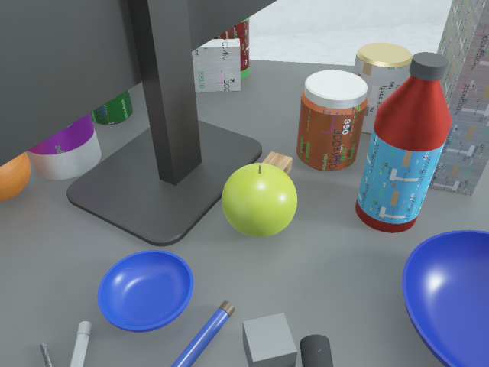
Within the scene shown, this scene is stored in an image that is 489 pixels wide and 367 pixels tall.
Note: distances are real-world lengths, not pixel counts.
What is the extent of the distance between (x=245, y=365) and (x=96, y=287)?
0.166m

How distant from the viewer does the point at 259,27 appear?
3030 millimetres

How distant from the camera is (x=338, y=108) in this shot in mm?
482

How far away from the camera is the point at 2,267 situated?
432 mm

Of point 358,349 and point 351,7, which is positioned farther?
point 351,7

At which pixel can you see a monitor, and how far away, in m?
(98, 66), 0.380 m

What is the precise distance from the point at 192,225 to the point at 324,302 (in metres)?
0.164

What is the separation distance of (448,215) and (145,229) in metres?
0.343

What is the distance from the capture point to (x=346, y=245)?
1.481 ft

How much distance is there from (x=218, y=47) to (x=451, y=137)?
369 mm

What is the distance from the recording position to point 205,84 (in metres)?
0.699

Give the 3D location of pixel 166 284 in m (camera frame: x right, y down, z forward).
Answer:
(-0.076, 0.099, 0.409)

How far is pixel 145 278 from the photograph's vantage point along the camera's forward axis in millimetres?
415

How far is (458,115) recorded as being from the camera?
0.451 metres

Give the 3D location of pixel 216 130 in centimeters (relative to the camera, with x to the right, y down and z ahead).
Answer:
(-4.0, -7.6, 60.3)

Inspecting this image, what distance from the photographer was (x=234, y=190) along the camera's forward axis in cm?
42.3

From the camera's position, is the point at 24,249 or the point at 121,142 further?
the point at 121,142

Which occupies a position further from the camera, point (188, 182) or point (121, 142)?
point (121, 142)

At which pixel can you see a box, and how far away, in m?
[217,66], 0.678 m
